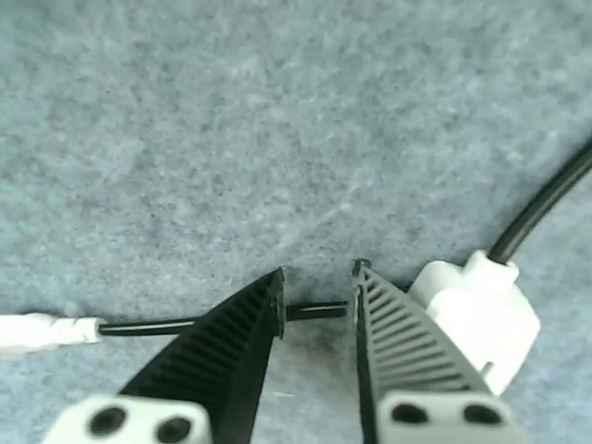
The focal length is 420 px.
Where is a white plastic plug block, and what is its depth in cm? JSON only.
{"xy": [475, 301], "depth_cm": 10.6}
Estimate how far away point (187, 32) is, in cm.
8.8
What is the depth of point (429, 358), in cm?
8.8
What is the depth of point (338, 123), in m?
0.096
